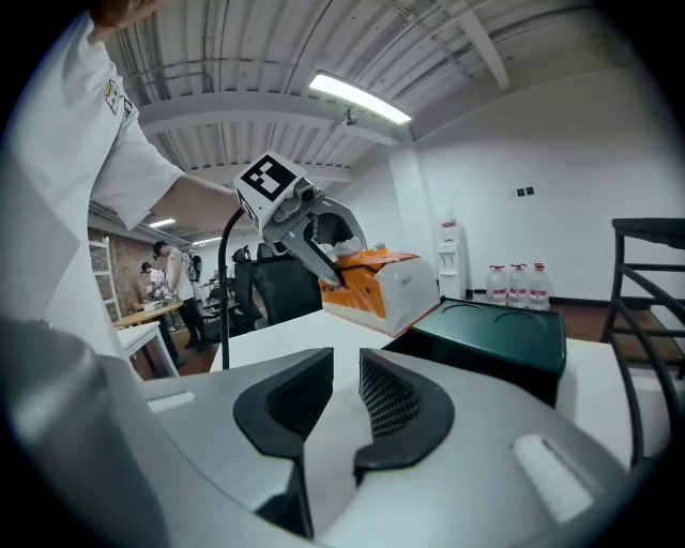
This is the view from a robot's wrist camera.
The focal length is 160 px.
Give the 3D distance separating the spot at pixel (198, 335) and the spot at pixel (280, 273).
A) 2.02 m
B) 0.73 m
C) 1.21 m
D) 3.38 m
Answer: A
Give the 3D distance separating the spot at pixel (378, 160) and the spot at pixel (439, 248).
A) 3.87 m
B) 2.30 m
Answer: B
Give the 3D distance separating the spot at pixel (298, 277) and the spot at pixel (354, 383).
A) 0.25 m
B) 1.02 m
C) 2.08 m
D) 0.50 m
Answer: B
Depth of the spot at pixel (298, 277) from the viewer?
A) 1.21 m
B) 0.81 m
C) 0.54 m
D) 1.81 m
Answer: A
